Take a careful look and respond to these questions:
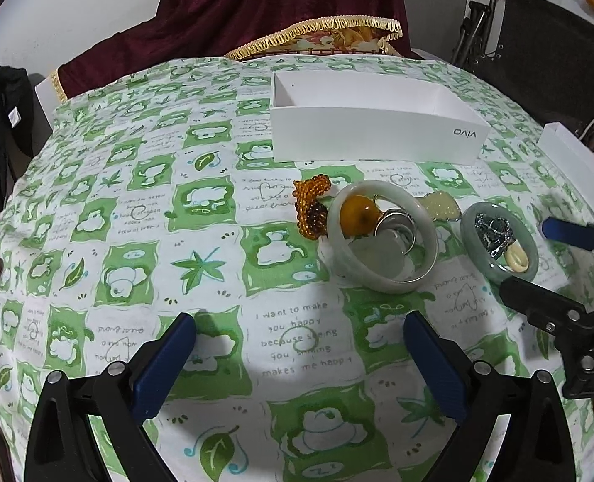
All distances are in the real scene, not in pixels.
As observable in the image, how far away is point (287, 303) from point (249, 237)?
0.045 meters

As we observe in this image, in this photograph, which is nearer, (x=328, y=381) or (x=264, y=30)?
(x=328, y=381)

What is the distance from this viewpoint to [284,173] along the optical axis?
7.00 inches

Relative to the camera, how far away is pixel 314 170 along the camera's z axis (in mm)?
180

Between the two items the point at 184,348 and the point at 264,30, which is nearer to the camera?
the point at 184,348

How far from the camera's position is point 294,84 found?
0.217 m

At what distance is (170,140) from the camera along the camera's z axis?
0.209 m

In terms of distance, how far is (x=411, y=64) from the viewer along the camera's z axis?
0.392m

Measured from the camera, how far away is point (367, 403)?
0.290 feet

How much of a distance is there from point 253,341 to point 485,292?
0.132m

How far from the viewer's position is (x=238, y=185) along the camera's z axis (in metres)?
0.168

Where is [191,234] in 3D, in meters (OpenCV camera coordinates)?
(-0.063, -0.004, 0.144)

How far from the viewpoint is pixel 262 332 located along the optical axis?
0.367 feet

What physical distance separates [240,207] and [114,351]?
0.115 m

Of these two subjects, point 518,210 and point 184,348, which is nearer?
point 184,348

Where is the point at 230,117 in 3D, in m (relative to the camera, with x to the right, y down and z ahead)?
(-0.069, -0.127, 0.233)

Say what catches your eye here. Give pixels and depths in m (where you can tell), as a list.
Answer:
- pale disc [378, 251]: 0.134 m
- amber bead [359, 217]: 0.141 m
- silver ring [395, 226]
- orange beaded strand [311, 209]
- pale carved pendant [441, 208]: 0.156 m

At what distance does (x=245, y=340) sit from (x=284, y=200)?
0.090 m
